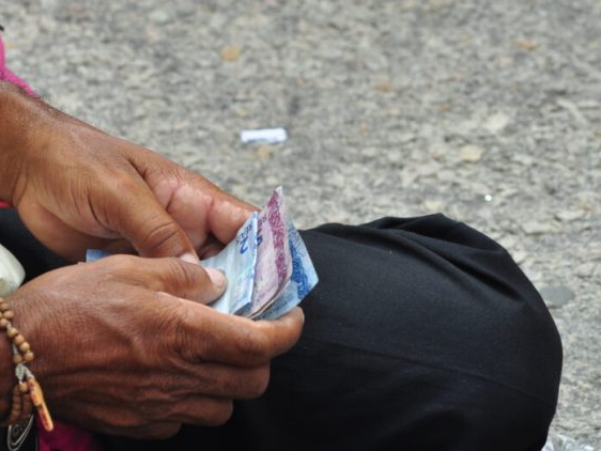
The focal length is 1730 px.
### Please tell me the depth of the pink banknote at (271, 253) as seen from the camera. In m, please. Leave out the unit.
0.909

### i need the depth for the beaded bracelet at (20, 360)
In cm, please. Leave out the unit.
86.4

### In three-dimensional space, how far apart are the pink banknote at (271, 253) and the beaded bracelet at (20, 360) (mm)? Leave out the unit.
143

